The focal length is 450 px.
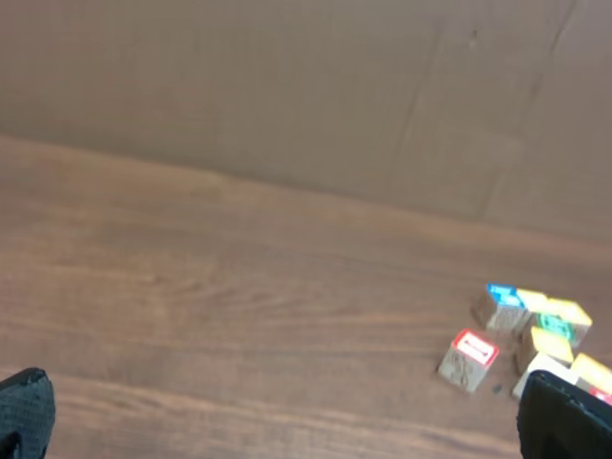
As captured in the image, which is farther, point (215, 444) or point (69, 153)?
point (69, 153)

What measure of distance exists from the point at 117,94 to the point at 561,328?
56.0cm

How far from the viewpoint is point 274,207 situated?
21.86 inches

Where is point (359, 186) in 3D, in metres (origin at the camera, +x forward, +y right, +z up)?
(0.634, 0.073, 0.060)

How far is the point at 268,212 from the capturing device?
0.540 m

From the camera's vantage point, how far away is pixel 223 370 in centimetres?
31.1

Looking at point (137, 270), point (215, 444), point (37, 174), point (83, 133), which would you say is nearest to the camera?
point (215, 444)

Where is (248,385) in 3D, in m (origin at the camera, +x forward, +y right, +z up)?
(0.306, -0.040, -0.108)

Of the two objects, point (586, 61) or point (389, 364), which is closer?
point (389, 364)

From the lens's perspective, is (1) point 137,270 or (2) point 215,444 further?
(1) point 137,270

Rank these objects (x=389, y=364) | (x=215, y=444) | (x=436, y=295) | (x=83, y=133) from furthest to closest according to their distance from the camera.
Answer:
(x=83, y=133) → (x=436, y=295) → (x=389, y=364) → (x=215, y=444)

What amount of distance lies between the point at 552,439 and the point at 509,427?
286 mm

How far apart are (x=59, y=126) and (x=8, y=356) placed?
0.400m

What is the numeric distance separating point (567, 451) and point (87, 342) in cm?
30.4

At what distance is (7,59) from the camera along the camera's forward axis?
54.1cm

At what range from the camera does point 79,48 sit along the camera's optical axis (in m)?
0.539

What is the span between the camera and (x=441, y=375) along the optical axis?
0.359m

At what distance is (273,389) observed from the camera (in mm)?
307

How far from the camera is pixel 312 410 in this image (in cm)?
30.0

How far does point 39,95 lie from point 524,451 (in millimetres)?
652

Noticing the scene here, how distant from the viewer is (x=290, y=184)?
0.629m

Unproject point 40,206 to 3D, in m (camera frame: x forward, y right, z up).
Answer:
(0.442, -0.273, 0.024)

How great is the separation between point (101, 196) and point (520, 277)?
1.601 ft
